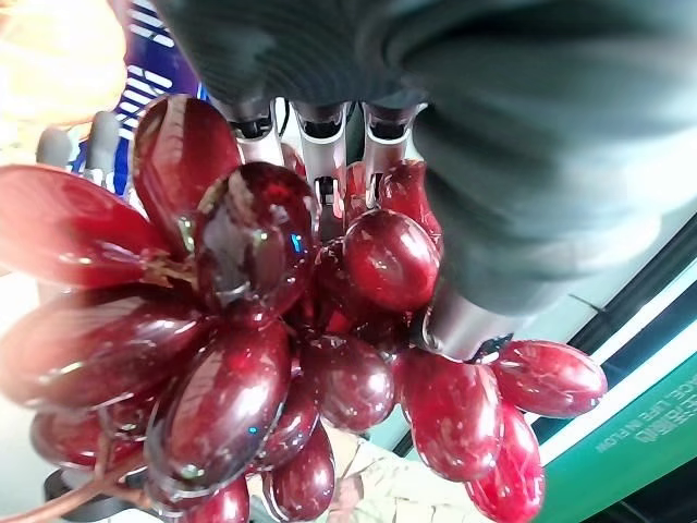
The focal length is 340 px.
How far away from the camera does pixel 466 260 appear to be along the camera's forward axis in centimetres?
6.6

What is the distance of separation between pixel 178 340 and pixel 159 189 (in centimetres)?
3.9

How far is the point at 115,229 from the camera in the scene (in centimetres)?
8.4

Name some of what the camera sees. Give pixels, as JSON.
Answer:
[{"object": "grapes", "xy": [252, 328]}]

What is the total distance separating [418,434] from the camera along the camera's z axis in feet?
0.312

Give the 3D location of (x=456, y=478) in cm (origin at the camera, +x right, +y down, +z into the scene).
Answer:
(2.7, 5.3, 9.2)

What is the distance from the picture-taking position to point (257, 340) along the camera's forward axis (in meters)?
0.088

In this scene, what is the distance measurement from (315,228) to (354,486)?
71.6 centimetres

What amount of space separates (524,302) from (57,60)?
0.432 metres

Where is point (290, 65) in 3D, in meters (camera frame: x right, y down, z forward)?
(-0.013, -0.044, 0.070)

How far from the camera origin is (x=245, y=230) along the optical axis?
0.075 meters

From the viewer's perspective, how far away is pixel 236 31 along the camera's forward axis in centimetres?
6.2

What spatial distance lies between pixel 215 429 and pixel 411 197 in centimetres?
9.8

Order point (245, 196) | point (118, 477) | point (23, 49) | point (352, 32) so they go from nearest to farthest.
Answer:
point (352, 32)
point (245, 196)
point (118, 477)
point (23, 49)

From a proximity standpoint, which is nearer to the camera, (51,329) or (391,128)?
(51,329)

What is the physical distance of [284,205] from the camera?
79 millimetres

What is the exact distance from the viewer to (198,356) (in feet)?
0.282

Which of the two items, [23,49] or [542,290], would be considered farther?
[23,49]
